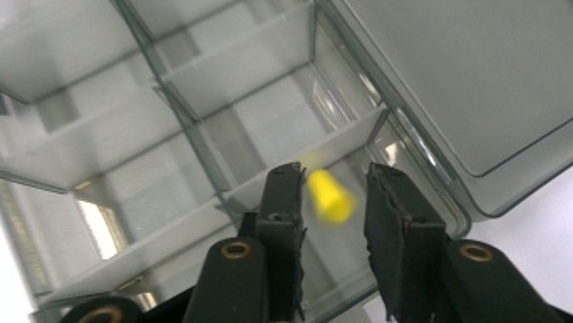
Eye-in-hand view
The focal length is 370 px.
Operator: Which sits closer to the camera, pixel (250, 51) or pixel (431, 228), in this frame?
Robot: pixel (431, 228)
Operator: what is distance of the hinged lid at (481, 66) to the camera
Robot: 16.7 centimeters
Operator: Does the photo show a small yellow plug? Yes or no?
Robot: yes
